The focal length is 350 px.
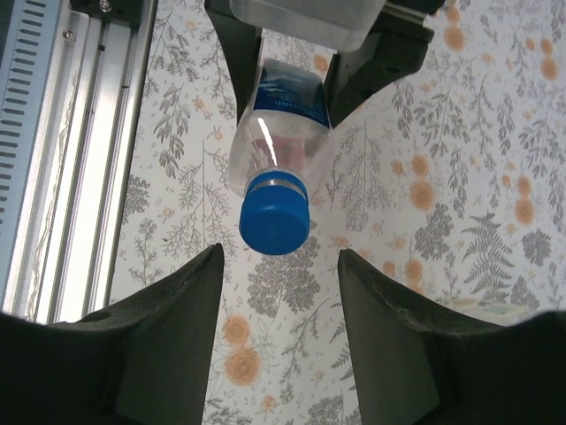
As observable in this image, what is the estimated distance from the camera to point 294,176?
0.159 m

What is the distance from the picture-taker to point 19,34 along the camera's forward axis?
1.175 ft

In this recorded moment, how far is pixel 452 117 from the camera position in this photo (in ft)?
1.710

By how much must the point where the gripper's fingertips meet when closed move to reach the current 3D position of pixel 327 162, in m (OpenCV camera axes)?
(0.024, -0.044, 0.030)

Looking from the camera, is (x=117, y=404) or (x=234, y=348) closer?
(x=117, y=404)

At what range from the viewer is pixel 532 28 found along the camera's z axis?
0.596m

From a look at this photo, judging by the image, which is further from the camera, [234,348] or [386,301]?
[234,348]

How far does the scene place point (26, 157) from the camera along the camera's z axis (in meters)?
0.349

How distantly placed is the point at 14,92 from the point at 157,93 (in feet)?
0.454

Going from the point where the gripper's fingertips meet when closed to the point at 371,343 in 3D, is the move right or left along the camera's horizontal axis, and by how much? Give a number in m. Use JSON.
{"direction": "right", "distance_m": 0.026}

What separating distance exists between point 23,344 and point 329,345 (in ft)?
1.380

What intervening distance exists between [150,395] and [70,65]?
0.409m

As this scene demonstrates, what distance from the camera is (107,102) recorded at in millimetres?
377

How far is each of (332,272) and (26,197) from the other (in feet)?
1.126

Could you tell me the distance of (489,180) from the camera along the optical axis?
53.0cm

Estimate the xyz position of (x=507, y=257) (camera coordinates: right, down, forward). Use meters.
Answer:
(0.339, 0.070, 0.525)

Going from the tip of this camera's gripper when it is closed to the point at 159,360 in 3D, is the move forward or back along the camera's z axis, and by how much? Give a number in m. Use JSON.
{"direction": "back", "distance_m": 0.074}

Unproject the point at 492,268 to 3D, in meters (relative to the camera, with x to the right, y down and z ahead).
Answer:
(0.309, 0.086, 0.514)

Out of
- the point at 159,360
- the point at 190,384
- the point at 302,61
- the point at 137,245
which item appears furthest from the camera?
the point at 302,61

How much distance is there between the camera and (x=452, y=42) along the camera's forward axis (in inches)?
21.15

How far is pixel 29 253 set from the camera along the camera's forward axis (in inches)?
13.41

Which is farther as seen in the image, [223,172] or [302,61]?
[302,61]

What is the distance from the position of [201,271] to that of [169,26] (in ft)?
1.289

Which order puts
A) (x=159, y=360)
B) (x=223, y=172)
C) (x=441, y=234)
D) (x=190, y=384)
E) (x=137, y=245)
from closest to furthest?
(x=159, y=360) < (x=190, y=384) < (x=137, y=245) < (x=223, y=172) < (x=441, y=234)

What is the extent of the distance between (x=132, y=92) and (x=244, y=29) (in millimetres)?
282

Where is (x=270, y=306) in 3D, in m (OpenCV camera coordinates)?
(-0.017, 0.112, 0.407)

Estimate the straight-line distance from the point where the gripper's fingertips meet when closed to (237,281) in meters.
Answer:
0.262
